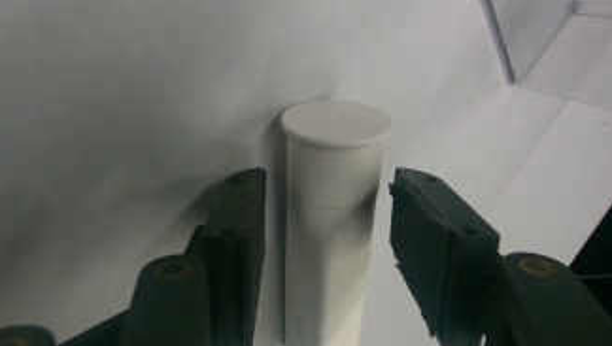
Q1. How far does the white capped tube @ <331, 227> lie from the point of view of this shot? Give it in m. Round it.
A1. 0.09

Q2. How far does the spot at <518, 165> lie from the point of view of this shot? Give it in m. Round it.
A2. 0.20

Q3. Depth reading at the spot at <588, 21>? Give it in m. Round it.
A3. 0.17

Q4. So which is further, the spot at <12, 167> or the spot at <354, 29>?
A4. spot at <354, 29>

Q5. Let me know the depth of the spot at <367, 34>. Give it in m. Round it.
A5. 0.11

